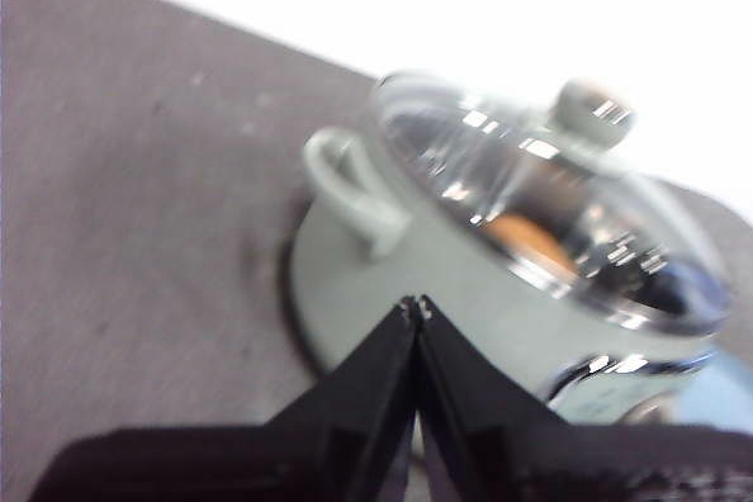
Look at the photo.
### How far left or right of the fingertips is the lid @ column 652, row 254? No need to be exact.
Maybe 16 centimeters to the right.

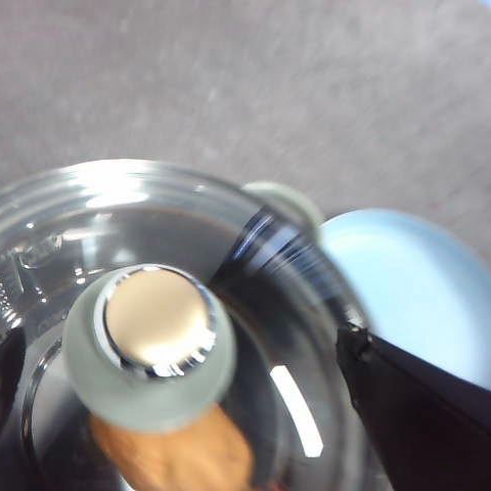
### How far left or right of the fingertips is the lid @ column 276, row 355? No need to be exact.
Maybe 6 centimeters to the right.

